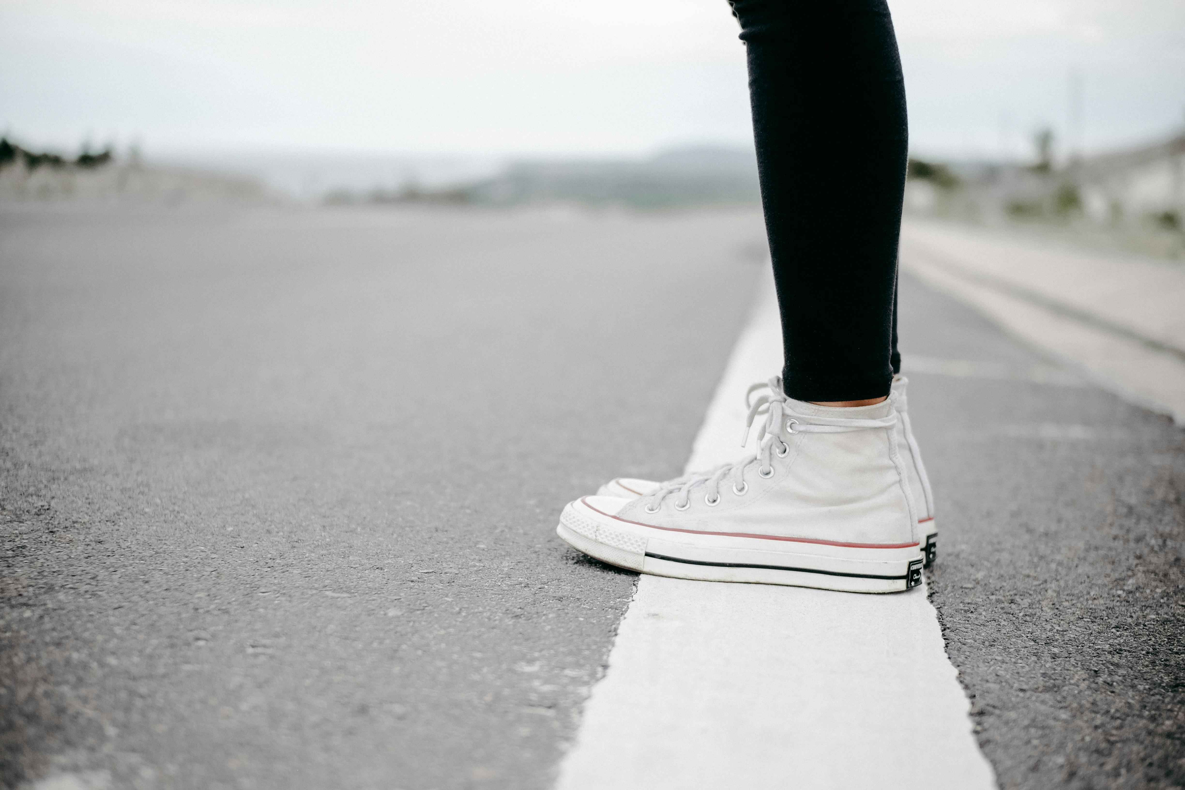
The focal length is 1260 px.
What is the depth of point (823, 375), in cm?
91.4
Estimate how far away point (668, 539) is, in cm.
95.2
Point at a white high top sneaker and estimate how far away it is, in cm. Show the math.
Pixel: (773, 509)
Opposite edges: (563, 538), (908, 488)
Apparent span = √((908 − 563)² + (538 − 488)²) = 349 px
Actual span ≈ 26.3 cm
Depth = focal length × actual span / apparent span = 1260 × 26.3 / 349 = 95.0 cm
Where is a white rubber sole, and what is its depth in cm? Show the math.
Pixel: (737, 557)
Opposite edges: (556, 532), (918, 578)
Apparent span = √((918 − 556)² + (578 − 532)²) = 365 px
Actual span ≈ 27.5 cm
Depth = focal length × actual span / apparent span = 1260 × 27.5 / 365 = 94.9 cm
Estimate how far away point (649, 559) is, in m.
0.950
